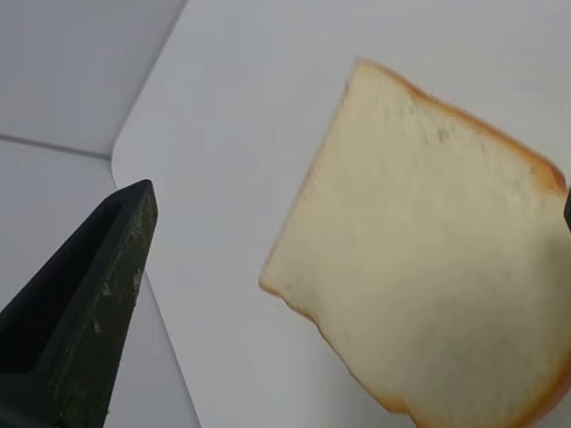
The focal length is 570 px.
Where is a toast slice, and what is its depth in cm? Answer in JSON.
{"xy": [426, 265], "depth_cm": 19.8}
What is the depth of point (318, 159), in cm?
24.3
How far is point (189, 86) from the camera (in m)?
0.482
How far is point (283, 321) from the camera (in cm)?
36.4
